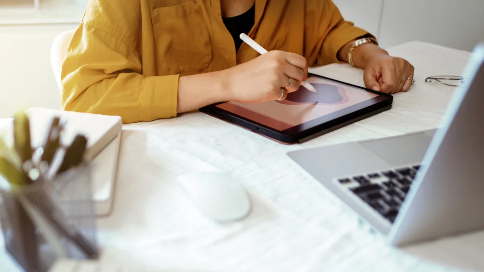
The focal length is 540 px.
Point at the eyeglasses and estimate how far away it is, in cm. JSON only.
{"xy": [447, 80], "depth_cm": 97.3}
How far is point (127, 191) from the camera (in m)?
0.61
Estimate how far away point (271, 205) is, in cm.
59.6
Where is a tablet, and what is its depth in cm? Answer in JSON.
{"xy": [304, 111], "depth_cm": 79.3}
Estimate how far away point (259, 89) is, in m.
0.80
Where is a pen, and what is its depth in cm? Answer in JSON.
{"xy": [265, 51], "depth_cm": 87.1}
